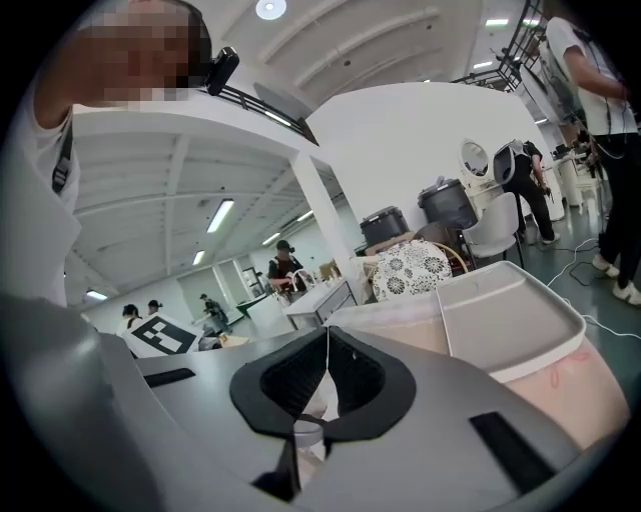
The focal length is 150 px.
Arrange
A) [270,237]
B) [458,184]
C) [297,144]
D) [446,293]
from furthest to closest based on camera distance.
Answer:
[270,237] → [297,144] → [458,184] → [446,293]

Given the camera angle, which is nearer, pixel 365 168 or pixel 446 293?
pixel 446 293

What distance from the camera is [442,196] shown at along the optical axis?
136.6cm

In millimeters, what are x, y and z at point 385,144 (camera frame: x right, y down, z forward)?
(976, -1818, 2074)

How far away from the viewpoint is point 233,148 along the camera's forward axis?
5.037 ft

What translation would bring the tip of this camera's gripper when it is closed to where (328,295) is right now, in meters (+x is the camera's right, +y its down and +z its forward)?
(0.030, 0.348, 1.349)

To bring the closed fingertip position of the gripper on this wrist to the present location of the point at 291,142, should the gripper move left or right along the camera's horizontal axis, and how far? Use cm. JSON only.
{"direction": "left", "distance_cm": 45.6}

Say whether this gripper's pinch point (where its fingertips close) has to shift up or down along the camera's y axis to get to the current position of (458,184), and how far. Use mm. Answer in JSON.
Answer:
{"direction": "up", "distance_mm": 829}

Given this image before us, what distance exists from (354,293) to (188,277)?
509.0 centimetres

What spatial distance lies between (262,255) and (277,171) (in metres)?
3.108

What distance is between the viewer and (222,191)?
2.181 metres

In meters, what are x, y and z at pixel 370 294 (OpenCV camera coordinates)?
(0.618, 0.556, 2.030)

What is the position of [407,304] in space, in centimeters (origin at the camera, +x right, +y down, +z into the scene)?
(23.8, 14.6, 40.1)

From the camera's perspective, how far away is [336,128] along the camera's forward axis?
7.771ft

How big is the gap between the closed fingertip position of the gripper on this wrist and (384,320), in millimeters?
351

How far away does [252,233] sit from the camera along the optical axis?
14.917 feet

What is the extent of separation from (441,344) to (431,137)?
2847mm

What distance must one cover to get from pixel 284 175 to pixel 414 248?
107.42 inches

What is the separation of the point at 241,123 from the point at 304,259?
14.939 feet

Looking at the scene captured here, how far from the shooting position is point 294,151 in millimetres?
1826

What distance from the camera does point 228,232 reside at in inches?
152.55

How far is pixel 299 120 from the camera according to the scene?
8.959 feet

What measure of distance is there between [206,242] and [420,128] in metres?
5.354

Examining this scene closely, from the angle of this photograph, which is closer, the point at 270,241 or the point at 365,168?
the point at 365,168

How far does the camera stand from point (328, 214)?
6.309 feet

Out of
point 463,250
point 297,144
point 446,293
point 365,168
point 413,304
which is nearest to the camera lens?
point 446,293

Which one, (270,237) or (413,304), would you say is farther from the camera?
(270,237)
